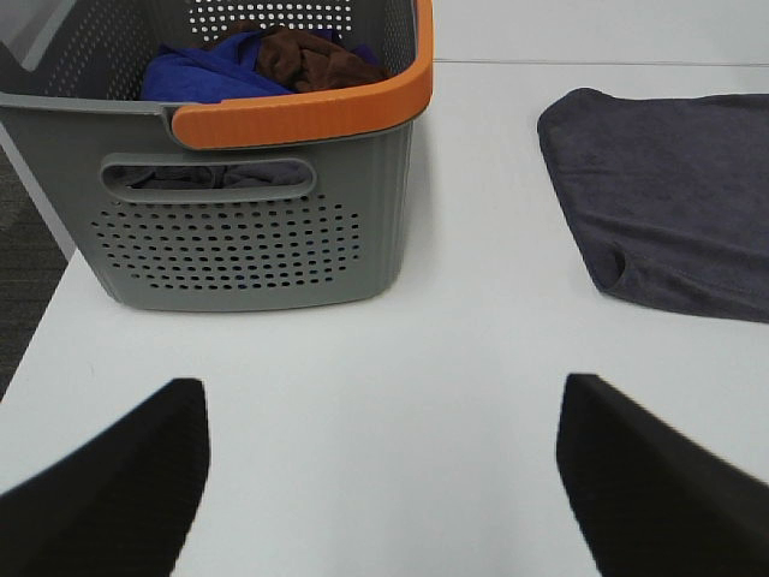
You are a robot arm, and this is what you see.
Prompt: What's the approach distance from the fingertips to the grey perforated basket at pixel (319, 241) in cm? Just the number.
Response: 27.1

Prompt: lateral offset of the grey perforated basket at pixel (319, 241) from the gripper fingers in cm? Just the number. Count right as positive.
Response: -3.8

